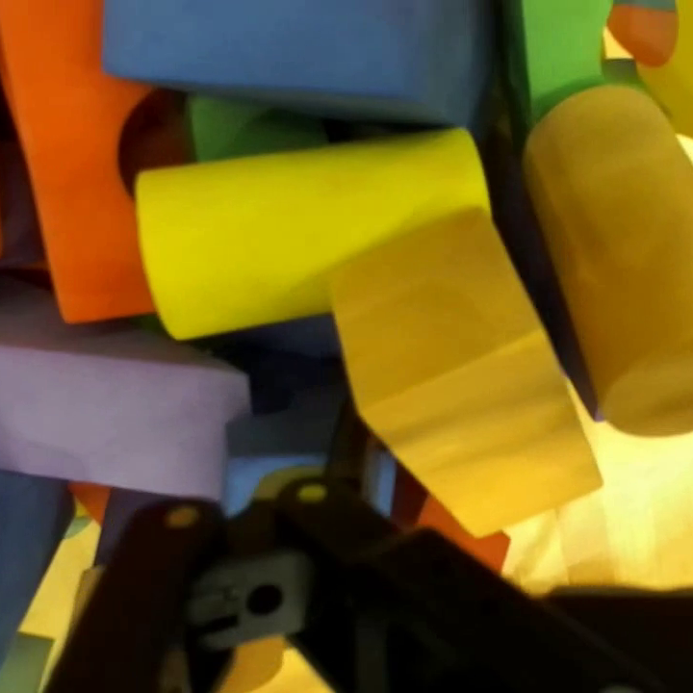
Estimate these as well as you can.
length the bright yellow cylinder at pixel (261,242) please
Approx. 0.072 m
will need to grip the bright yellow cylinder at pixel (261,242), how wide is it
Approx. 0.036 m
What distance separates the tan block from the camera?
Approx. 0.132 m
